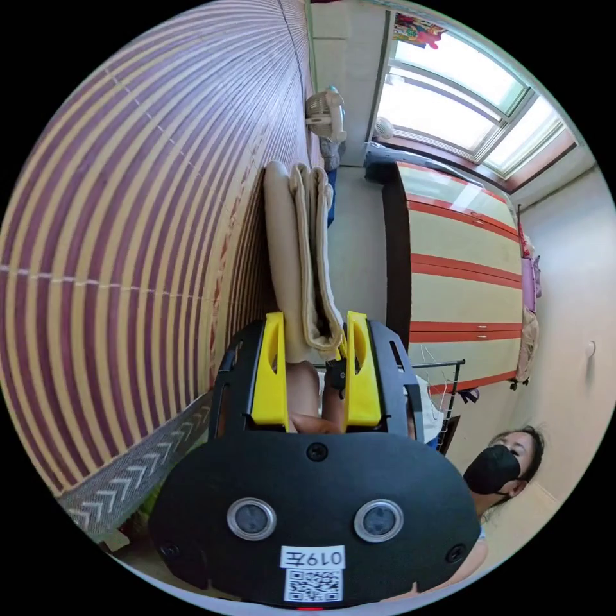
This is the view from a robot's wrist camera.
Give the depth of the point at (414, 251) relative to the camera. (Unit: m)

1.47

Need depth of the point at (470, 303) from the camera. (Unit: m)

1.38

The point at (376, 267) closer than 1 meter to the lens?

No.

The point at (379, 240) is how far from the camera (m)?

2.19

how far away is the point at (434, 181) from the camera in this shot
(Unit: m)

1.40

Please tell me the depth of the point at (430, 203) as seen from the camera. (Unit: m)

1.39

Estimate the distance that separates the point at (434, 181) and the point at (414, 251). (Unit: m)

0.96

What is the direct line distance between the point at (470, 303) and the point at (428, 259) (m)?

0.62

